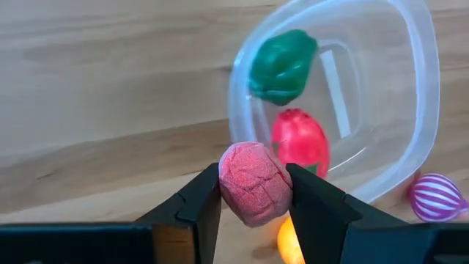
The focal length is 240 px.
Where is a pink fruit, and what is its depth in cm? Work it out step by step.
Pixel: (255, 182)
Endpoints: (225, 152), (281, 214)
Span in pixels = √((281 − 225)² + (214 − 152)²) = 84 px
True span ≈ 3.2 cm
Depth = focal length × true span / span in pixels = 240 × 3.2 / 84 = 9.1 cm
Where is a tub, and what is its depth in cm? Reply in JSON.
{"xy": [410, 139], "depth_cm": 26.6}
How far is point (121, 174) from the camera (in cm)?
18.5
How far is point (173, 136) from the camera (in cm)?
18.7
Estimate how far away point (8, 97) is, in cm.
15.4
